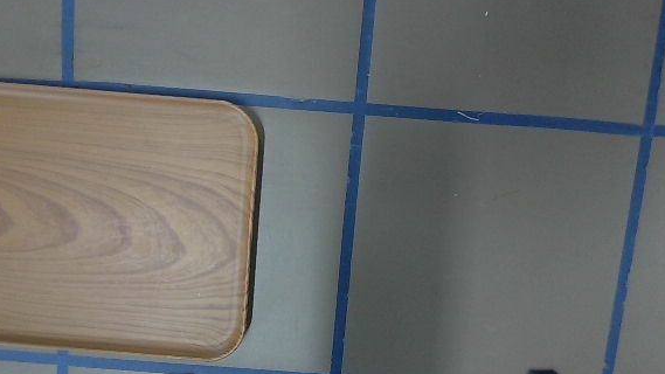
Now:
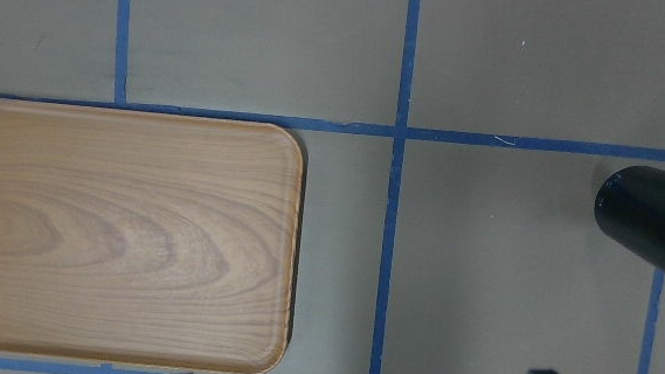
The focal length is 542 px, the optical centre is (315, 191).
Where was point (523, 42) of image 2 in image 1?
[485, 13]
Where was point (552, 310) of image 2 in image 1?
[518, 290]
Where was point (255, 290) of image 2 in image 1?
[212, 273]
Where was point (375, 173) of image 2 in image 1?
[334, 151]
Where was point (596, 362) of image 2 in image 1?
[564, 343]
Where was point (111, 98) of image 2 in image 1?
[58, 76]
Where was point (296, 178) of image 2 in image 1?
[252, 157]
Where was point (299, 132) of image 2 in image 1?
[254, 109]
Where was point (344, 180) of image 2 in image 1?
[302, 159]
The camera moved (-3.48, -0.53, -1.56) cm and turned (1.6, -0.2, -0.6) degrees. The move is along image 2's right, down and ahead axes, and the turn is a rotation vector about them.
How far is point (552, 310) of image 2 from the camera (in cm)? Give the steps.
Match in image 1: (518, 290)
Lens distortion: small
With the camera's turn undone = (518, 290) rotated by (-1.6, 0.2, 0.6) degrees = (520, 308)
Parallax in x = 520 - 552 = -32 px
Pixels from centre = 520 - 315 = 205 px
Depth = (focal length × move right - pixels from centre × move ahead) / parallax = (542 × (-3.48) - 205 × (-1.56)) / (-32) = (-1886.16 - (-319.8)) / (-32) = -1566.36 / (-32) = 48.9 cm
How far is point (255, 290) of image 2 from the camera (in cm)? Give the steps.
Match in image 1: (212, 273)
Lens distortion: small
With the camera's turn undone = (212, 273) rotated by (-1.6, 0.2, 0.6) degrees = (213, 287)
Parallax in x = 213 - 255 = -42 px
Pixels from centre = 213 - 315 = -102 px
Depth = (focal length × move right - pixels from centre × move ahead) / parallax = (542 × (-3.48) - (-102) × (-1.56)) / (-42) = (-1886.16 - 159.12) / (-42) = -2045.28 / (-42) = 48.7 cm
